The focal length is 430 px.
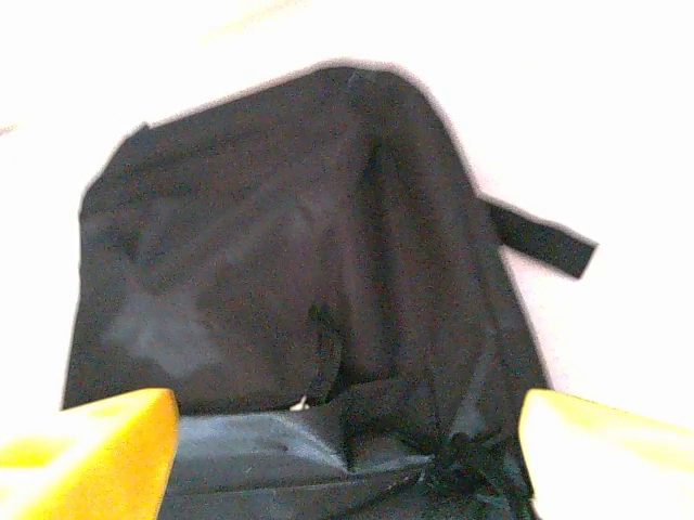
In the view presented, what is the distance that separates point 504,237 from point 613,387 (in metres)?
0.107

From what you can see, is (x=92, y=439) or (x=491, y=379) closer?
(x=92, y=439)

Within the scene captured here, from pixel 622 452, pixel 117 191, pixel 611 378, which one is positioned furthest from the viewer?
pixel 117 191

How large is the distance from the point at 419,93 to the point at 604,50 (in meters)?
0.155

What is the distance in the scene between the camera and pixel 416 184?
0.236m

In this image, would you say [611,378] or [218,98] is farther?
[218,98]

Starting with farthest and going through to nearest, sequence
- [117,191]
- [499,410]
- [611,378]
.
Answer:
1. [117,191]
2. [611,378]
3. [499,410]

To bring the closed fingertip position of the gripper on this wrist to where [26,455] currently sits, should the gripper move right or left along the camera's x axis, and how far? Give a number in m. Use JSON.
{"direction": "left", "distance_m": 0.054}

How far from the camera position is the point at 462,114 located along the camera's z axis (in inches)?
12.42

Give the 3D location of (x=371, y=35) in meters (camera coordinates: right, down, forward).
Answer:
(0.023, -0.195, 0.366)

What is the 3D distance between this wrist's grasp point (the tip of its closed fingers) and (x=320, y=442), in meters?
0.112

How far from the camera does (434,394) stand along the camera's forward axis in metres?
0.218

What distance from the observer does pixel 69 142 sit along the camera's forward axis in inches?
19.12

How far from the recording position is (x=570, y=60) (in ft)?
0.971

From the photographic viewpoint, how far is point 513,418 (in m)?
0.197

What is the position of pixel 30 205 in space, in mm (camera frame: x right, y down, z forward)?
(-360, -63, 483)

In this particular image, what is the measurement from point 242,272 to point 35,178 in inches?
16.27

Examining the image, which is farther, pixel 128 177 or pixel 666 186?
pixel 128 177

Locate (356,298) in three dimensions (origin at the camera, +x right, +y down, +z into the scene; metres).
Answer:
(0.006, 0.020, 0.224)

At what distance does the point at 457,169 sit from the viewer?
227mm

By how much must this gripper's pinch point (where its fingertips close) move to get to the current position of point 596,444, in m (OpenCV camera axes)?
(0.039, -0.004, -0.026)

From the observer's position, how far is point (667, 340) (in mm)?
236

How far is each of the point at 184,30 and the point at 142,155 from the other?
0.671 feet

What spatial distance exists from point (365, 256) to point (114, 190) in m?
0.212

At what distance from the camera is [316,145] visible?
0.269m

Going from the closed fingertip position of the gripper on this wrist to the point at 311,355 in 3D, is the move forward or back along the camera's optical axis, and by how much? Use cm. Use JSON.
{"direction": "forward", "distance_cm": 12.4}

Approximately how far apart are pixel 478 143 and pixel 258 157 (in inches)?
6.13
